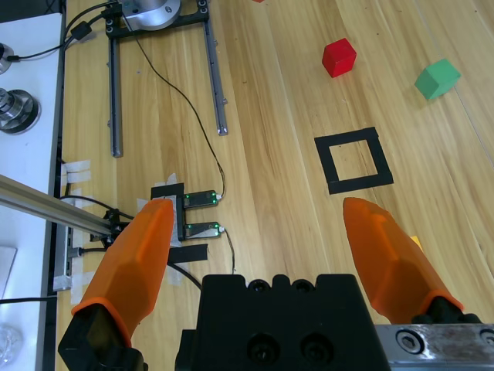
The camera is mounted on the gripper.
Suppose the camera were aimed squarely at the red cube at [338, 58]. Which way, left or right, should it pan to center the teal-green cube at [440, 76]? Right
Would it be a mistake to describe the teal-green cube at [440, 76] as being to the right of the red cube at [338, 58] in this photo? No
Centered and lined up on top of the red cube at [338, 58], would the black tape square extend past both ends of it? Yes
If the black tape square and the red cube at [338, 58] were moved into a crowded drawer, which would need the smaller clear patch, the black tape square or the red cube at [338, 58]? The red cube
